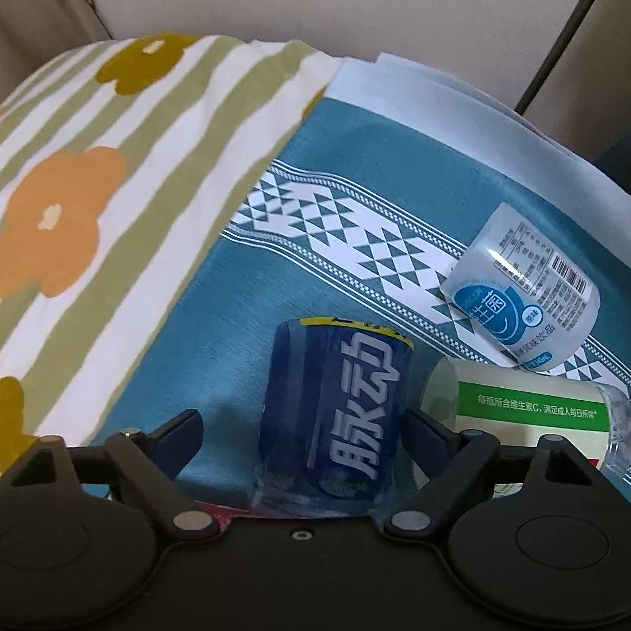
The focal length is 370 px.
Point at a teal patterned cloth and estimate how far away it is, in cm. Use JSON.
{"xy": [231, 294], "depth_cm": 20.0}
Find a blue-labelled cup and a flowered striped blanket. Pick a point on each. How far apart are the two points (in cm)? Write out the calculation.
Blue-labelled cup: at (335, 408), depth ≈ 11.8 cm
Flowered striped blanket: at (62, 210), depth ≈ 44.9 cm
Difference in the image plane ≈ 42.5 cm
Depth difference = 44.9 - 11.8 = 33.1 cm
Straight-line distance = sqrt(difference in the image plane^2 + depth difference^2) = sqrt(42.5^2 + 33.1^2) = 53.9 cm
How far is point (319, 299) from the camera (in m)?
0.195
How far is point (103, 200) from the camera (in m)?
0.446
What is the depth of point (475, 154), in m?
0.216
